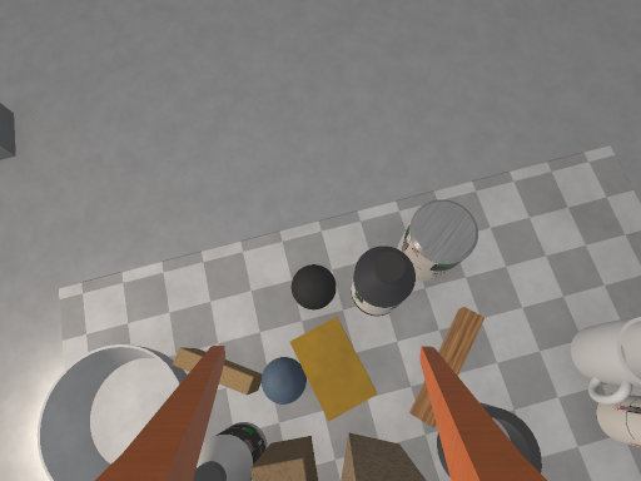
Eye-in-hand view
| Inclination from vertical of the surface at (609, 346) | 1° |
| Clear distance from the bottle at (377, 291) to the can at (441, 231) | 1.2 centimetres |
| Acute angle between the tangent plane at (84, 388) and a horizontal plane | 77° |
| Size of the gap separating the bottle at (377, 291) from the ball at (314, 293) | 1.9 centimetres |
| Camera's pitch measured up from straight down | 16° |
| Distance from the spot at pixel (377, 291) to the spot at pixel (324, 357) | 9.4 centimetres |
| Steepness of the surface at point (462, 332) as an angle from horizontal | 0° |
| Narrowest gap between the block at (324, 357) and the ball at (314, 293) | 2.2 centimetres |
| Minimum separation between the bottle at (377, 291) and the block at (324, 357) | 3.3 centimetres |
